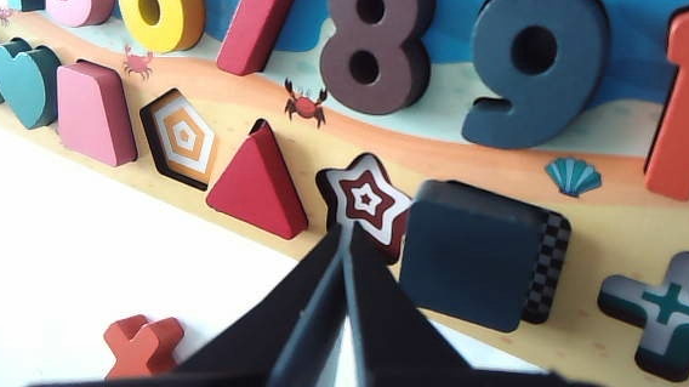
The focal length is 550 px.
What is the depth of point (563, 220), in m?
0.141
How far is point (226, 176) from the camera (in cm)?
17.8
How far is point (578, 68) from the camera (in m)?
0.117
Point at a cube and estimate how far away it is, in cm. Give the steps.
Position in the image: (474, 254)
Opposite edges: (405, 234), (558, 280)
Size in pixels = √((558 − 405)² + (280 − 234)²) = 160 px
True size ≈ 4.4 cm
Depth = focal length × true size / size in pixels = 550 × 4.4 / 160 = 15.1 cm
